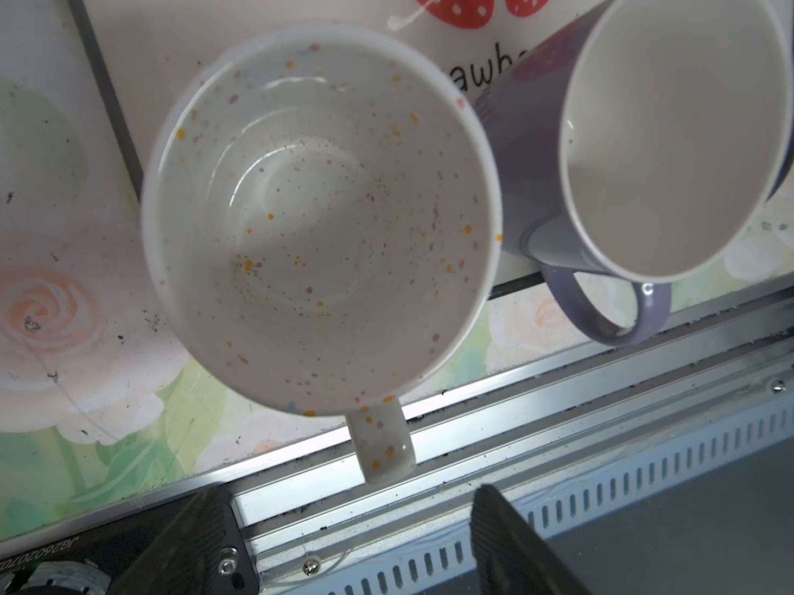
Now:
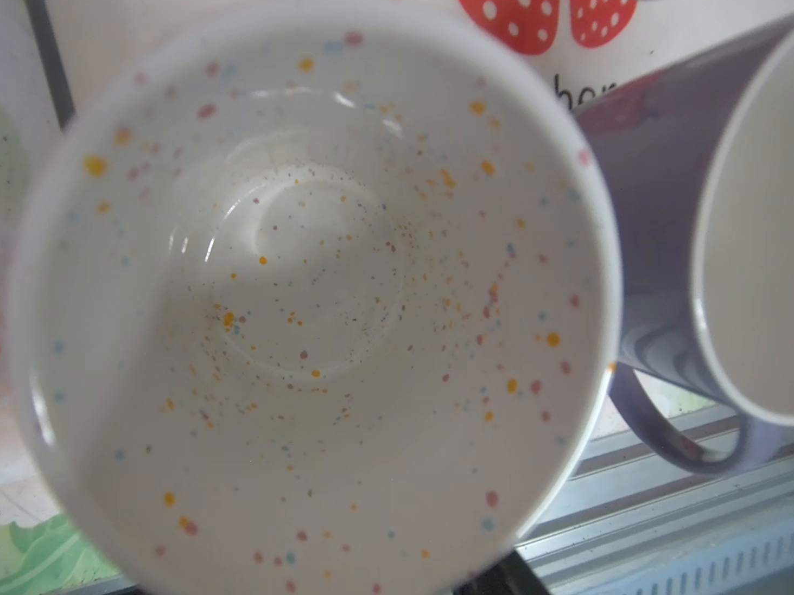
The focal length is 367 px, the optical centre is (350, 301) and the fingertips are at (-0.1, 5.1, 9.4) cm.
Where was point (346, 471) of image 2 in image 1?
[345, 348]
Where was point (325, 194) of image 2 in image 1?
[315, 160]
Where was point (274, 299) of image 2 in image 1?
[282, 247]
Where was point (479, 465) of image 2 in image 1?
[429, 323]
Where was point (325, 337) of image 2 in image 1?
[325, 274]
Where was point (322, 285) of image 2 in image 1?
[318, 232]
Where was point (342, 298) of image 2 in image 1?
[336, 241]
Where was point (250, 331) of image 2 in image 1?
[266, 273]
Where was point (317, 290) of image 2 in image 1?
[315, 237]
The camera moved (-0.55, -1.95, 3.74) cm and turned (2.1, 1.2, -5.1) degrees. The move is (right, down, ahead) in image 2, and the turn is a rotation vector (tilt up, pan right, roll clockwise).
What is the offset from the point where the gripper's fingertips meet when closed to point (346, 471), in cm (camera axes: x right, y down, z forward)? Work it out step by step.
Match in image 1: (345, 348)
Lens distortion: small
Without the rotation = (345, 348) rotated by (-2.1, -1.2, 5.1) degrees = (332, 361)
Disparity in y = 361 - 471 = -110 px
Pixels from centre = 361 - 301 = 60 px
Depth = (focal length · move down - pixels from centre · move ahead) / disparity = (367 · (-1.95) - 60 · 3.74) / (-110) = (-715.65 - 224.4) / (-110) = -940.05 / (-110) = 8.5 cm
Right of the camera ≈ -0.1 cm
Down from the camera ≈ 3.7 cm
From the fingertips = (right, down, depth) - fingertips = (-0.1, 3.7, 8.5) - (-0.1, 5.1, 9.4) = (0.0, -1.4, -0.9) cm
Between the fingers? maybe
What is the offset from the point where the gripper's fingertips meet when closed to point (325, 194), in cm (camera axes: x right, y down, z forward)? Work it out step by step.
Match in image 1: (315, 160)
Lens distortion: small, but non-square pixels can throw off triangulation
Depth ≈ 12.6 cm
Right of the camera ≈ -0.8 cm
Down from the camera ≈ -3.4 cm
From the fingertips = (right, down, depth) - fingertips = (-0.8, -3.4, 12.6) - (-0.1, 5.1, 9.4) = (-0.7, -8.5, 3.2) cm
Between the fingers? no
